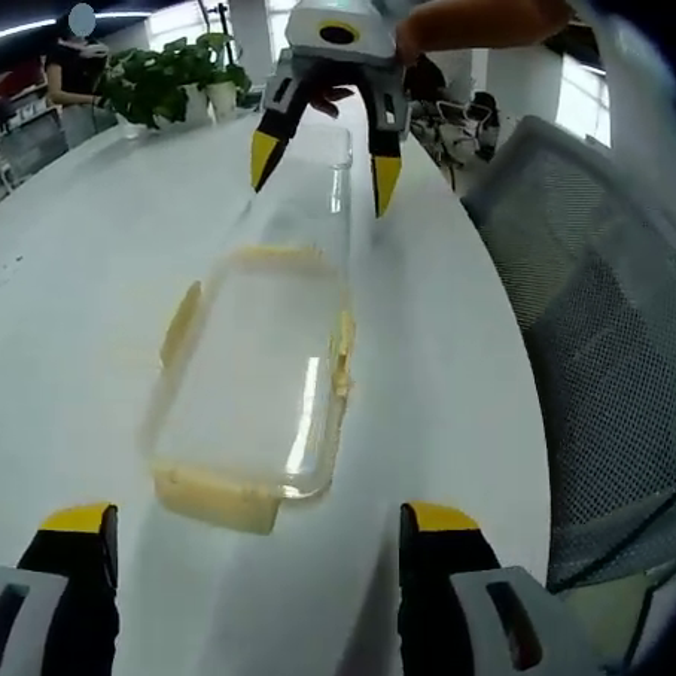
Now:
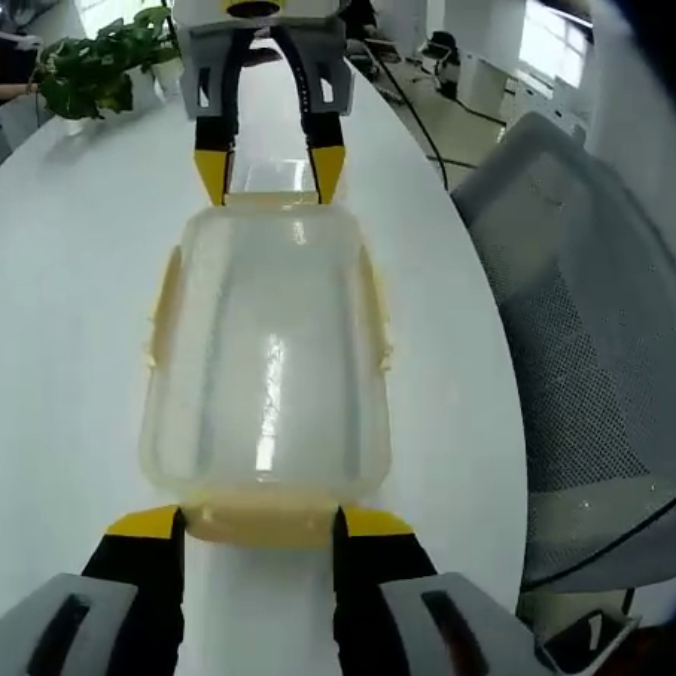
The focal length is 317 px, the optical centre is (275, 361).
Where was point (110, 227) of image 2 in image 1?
[146, 200]
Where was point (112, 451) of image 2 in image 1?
[88, 358]
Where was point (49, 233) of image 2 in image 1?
[91, 203]
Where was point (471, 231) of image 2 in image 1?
[478, 232]
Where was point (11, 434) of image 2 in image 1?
[3, 346]
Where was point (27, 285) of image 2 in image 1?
[60, 238]
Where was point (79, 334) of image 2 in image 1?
[94, 269]
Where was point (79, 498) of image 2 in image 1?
[41, 399]
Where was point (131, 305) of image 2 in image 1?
[147, 250]
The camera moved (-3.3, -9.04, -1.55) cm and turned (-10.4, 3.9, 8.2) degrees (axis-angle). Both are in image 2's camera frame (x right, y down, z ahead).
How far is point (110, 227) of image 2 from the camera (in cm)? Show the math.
Same point in image 1: (146, 200)
Lens distortion: too large to triangulate
Depth: about 33.1 cm
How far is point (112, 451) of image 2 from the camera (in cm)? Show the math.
Same point in image 1: (88, 358)
Lens distortion: too large to triangulate
Depth: about 21.9 cm
